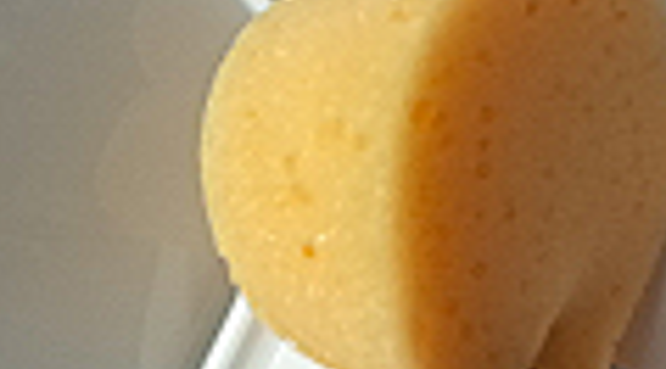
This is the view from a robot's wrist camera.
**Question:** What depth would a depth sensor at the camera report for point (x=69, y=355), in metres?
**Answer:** 0.261 metres

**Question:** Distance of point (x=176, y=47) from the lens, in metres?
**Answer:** 0.224 metres

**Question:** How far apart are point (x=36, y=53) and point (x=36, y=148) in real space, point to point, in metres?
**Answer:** 0.041 metres

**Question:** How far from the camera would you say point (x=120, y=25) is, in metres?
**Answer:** 0.212 metres

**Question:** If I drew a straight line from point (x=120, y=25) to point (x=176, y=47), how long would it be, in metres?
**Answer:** 0.024 metres

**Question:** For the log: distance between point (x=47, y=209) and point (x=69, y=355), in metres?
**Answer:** 0.081 metres

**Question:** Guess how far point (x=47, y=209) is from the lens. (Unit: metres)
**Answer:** 0.230 metres

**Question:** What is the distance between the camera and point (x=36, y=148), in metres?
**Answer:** 0.218 metres

